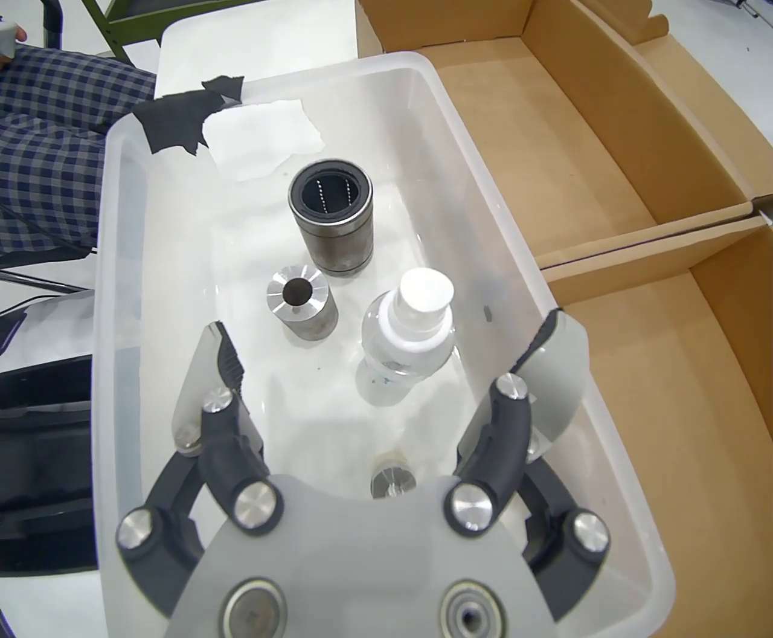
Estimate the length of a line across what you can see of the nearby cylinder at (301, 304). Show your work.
Real size ≈ 3.4 cm
Endpoints: (277, 316), (330, 290)
Size in the image = sqrt((330 - 277)^2 + (316 - 290)^2) = 59 px
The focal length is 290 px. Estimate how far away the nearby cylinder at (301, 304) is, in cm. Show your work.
Distance from the camera = focal length * real size / size in the image = 290 * 3.4 / 59 = 16.7 cm
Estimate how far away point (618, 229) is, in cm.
23.9
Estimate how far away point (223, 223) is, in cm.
24.0
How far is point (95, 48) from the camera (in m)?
1.214
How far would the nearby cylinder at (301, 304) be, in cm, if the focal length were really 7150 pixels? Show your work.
Distance from the camera = focal length * real size / size in the image = 7150 * 3.4 / 59 = 412.0 cm
